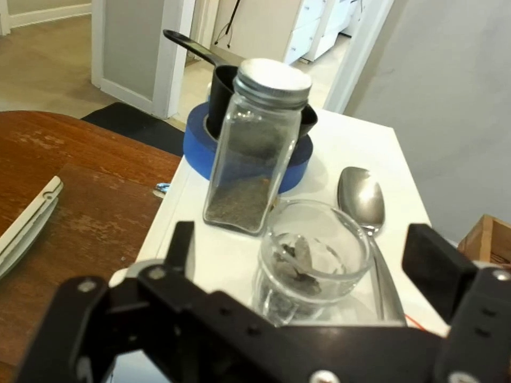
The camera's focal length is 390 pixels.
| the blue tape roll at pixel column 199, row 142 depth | 29.8 cm |
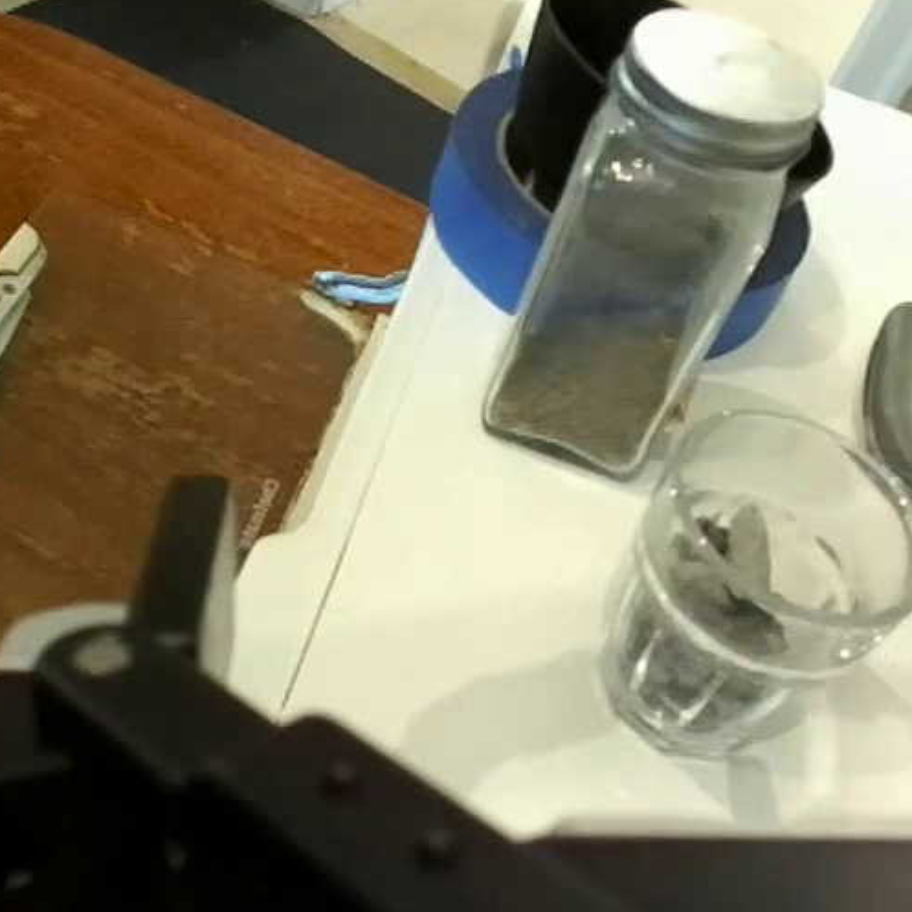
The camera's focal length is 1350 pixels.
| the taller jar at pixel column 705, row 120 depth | 26.6 cm |
